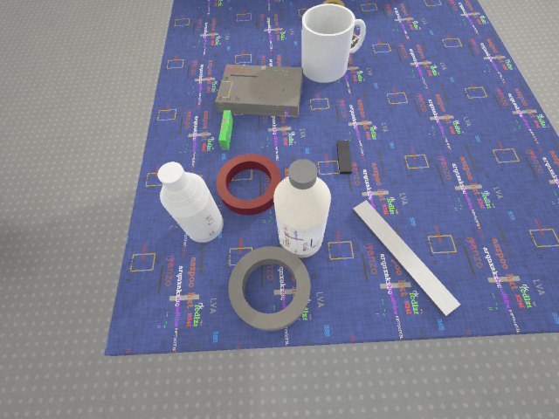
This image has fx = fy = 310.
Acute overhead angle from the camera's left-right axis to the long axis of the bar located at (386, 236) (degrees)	57 degrees
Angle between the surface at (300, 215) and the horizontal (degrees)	60 degrees
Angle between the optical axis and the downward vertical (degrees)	27 degrees
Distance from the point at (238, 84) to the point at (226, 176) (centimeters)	21 cm
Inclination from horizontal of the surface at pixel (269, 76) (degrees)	0 degrees
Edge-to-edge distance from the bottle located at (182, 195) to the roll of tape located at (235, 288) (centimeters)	6 cm
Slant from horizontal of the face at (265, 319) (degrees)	0 degrees
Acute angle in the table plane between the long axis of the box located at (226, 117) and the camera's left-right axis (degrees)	87 degrees
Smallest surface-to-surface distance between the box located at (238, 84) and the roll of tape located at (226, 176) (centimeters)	11 cm
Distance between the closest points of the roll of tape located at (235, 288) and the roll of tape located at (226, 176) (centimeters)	7 cm
